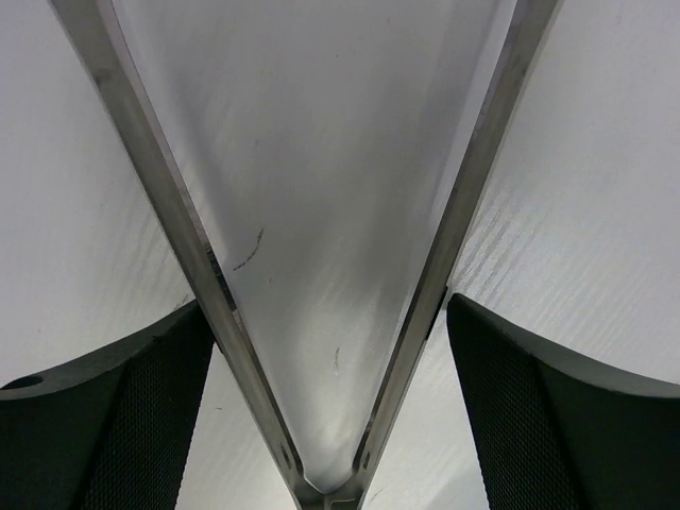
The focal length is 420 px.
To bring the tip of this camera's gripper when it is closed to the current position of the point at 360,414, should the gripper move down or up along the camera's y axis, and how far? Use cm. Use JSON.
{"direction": "down", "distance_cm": 4.7}

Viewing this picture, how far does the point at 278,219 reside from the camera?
0.456 ft

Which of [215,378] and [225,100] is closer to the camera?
[225,100]

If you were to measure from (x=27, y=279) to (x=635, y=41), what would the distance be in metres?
0.211

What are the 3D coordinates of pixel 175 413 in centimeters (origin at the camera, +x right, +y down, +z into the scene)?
(-4.4, 4.2, 11.1)

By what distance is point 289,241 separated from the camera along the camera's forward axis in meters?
0.142

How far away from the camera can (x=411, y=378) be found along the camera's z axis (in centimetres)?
16.5

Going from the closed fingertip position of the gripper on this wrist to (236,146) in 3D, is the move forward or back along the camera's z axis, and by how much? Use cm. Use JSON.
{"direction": "back", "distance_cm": 2.0}

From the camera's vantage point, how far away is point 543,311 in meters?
0.154

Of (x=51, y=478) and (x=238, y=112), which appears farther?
(x=238, y=112)

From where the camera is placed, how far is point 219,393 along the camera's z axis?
0.168 meters

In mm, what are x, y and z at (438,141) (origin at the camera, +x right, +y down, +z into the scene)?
(30, -36, 129)

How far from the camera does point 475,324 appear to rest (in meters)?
0.124

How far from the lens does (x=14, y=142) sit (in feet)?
0.422

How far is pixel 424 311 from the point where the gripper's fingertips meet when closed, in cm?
3.4

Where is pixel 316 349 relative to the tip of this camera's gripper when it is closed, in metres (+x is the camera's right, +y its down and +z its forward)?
(-0.006, 0.017, 0.010)

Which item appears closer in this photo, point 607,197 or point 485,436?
point 485,436

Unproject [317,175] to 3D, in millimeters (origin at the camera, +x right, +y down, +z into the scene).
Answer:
(-8, -26, 133)

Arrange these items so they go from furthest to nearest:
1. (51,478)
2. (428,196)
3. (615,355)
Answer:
1. (615,355)
2. (428,196)
3. (51,478)

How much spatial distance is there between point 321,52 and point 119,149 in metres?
0.069

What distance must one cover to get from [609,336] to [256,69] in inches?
6.20

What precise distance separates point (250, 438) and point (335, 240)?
0.097m

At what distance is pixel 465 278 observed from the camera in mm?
148

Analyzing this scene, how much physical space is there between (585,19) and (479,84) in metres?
0.033

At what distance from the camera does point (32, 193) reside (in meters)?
0.135

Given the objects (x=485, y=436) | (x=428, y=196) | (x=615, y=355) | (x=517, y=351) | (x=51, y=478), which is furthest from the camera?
(x=615, y=355)

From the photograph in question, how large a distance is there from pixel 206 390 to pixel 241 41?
12.7cm
